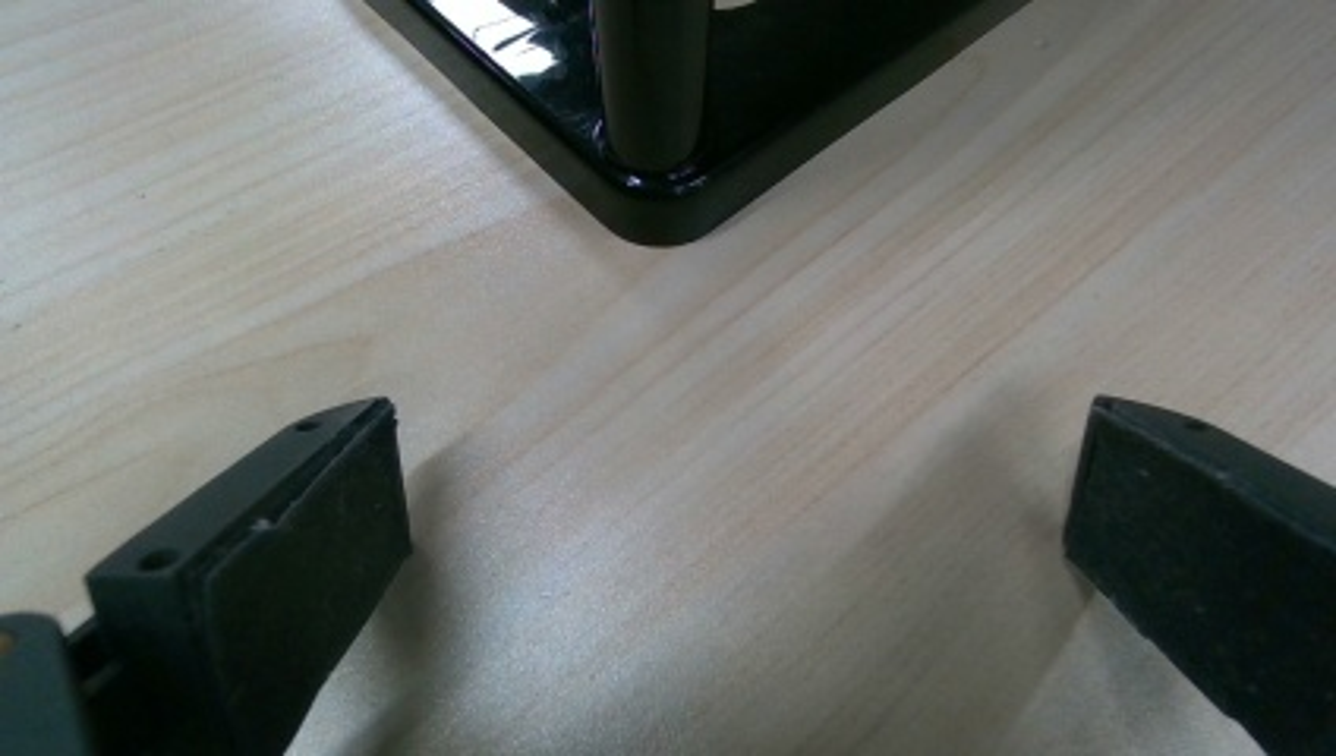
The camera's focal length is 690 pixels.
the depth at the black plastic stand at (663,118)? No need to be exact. ~10 cm
